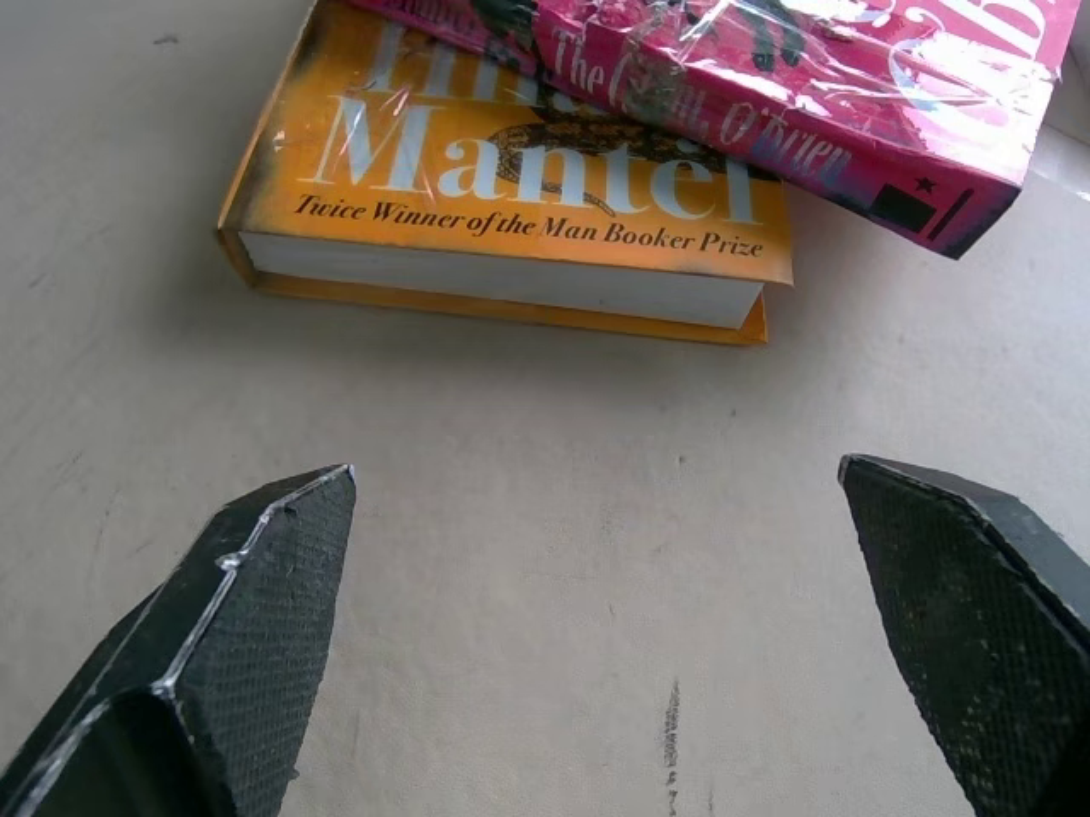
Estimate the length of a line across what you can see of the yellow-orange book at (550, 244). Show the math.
Actual size ≈ 15.2 cm
Edge pixels: (258, 128), (766, 330)
Size in pixels = √((766 - 258)² + (330 - 128)²) = 547 px
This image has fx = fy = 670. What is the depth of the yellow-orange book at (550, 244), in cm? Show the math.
Depth = focal length · actual size / size in pixels = 670 · 15.2 / 547 = 18.6 cm
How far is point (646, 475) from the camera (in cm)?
16.4
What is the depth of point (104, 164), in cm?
19.5
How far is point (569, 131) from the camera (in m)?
0.19
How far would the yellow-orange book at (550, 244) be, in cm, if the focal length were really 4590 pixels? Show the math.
Depth = focal length · actual size / size in pixels = 4590 · 15.2 / 547 = 127.5 cm
